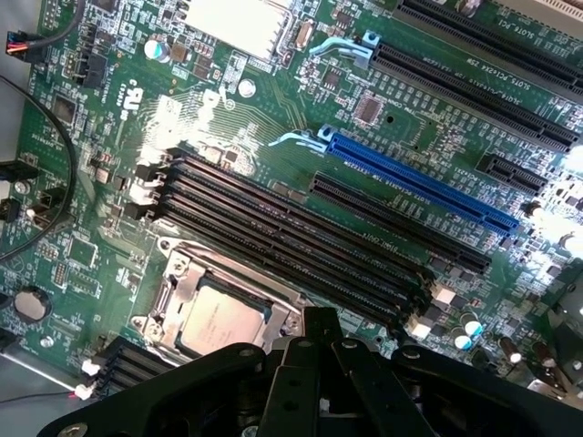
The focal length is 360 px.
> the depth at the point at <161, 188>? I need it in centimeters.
About 17.8 centimeters.
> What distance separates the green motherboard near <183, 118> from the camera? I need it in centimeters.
About 17.4 centimeters.
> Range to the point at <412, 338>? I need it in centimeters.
About 17.5 centimeters.
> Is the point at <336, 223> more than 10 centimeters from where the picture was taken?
Yes.
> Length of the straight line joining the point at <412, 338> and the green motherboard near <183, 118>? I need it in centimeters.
About 15.5 centimeters.
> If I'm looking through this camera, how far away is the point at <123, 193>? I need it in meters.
About 0.191 meters.
